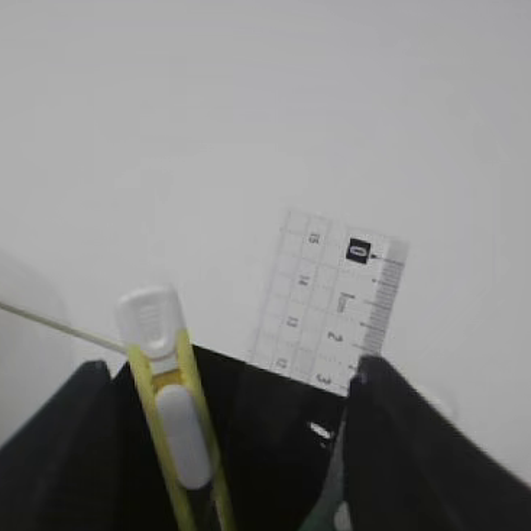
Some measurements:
**Question:** Relative to where the hand is now, is the ruler left or right?
**Answer:** right

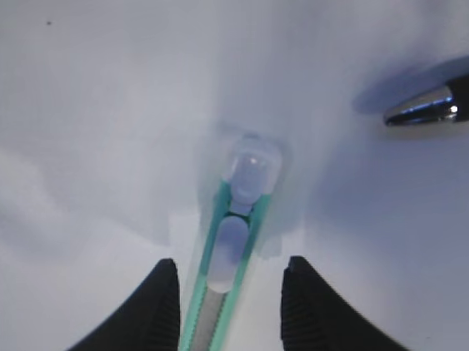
**Question:** Relative to where the hand is now, is the black pen left or right?
**Answer:** right

